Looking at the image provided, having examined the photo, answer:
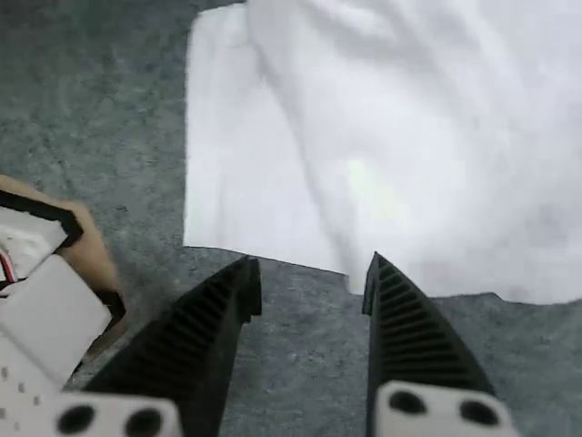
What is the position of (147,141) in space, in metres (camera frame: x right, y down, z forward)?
(-0.061, -0.032, 0.183)

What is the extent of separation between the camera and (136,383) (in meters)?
0.082

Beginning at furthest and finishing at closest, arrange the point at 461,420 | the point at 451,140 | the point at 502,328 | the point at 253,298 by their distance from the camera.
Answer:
the point at 502,328
the point at 451,140
the point at 253,298
the point at 461,420

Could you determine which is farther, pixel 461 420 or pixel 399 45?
pixel 399 45

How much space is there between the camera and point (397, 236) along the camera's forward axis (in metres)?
0.197

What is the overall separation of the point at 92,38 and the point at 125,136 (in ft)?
0.132

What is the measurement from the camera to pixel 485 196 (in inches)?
7.23

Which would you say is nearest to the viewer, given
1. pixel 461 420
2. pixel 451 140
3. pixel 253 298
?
pixel 461 420

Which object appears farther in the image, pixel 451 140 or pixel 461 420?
pixel 451 140

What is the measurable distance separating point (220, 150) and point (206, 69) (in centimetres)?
3.4

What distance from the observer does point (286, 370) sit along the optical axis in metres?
0.247

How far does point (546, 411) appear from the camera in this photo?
25.0cm

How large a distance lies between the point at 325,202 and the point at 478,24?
0.301 feet

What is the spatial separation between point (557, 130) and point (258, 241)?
5.41 inches

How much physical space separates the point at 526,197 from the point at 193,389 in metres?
0.165

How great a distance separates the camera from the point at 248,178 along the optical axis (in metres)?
0.188

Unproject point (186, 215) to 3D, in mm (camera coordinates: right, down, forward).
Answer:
(-48, 1, 199)

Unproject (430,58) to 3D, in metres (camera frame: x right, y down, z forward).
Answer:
(0.055, -0.059, 0.158)

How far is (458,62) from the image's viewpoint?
158 millimetres

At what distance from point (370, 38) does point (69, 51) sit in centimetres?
11.9

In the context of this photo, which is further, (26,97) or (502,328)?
(502,328)

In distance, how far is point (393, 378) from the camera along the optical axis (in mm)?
81

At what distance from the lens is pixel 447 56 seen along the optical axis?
0.157 metres
